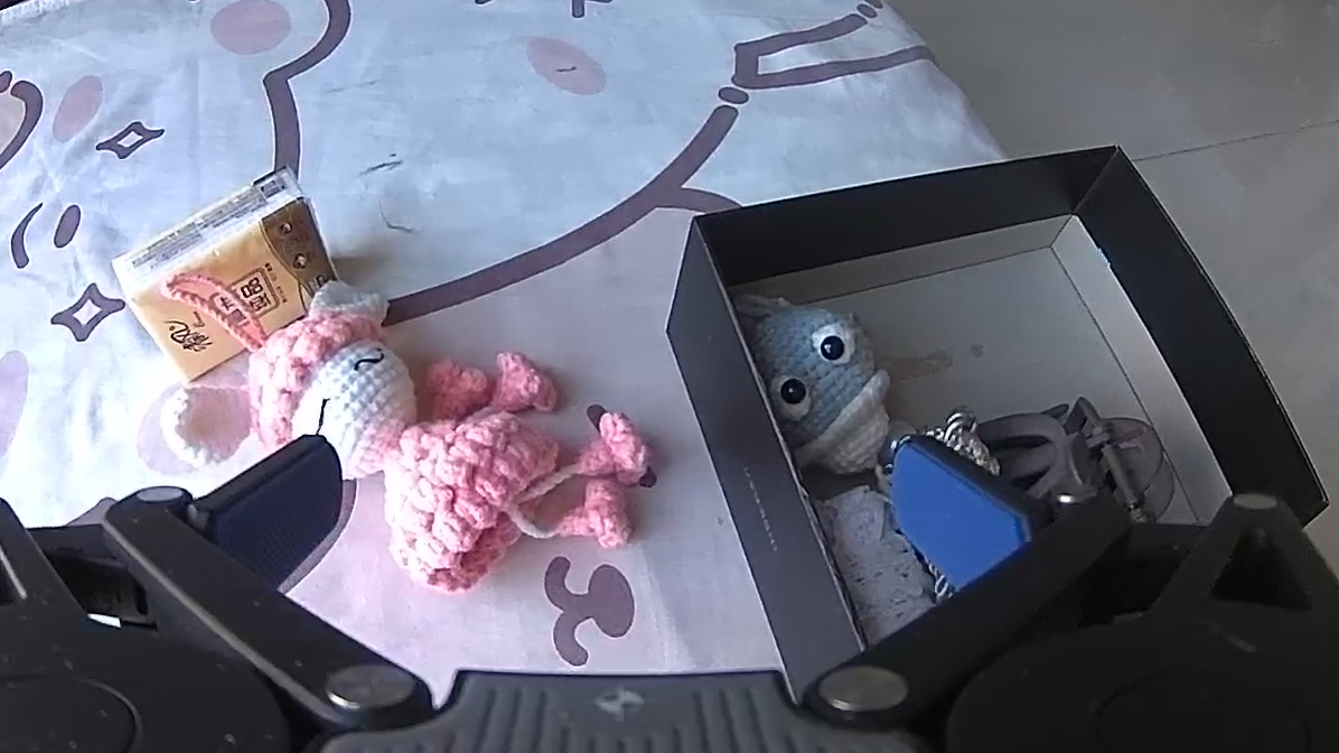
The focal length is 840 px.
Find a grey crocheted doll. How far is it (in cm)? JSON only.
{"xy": [815, 359], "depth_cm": 25.7}
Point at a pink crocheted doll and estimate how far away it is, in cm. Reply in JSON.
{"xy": [466, 480], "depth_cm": 23.3}
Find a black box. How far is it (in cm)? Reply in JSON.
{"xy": [1045, 282], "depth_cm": 34.9}
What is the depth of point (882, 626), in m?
0.215
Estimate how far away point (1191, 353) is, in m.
0.283
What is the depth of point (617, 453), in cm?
27.1
